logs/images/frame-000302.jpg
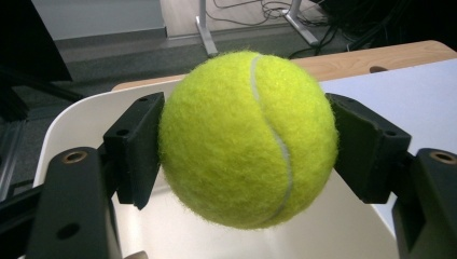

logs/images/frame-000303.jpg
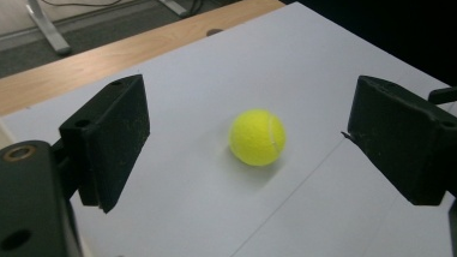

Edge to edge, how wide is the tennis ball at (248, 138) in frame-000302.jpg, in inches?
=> Probably around 3in.
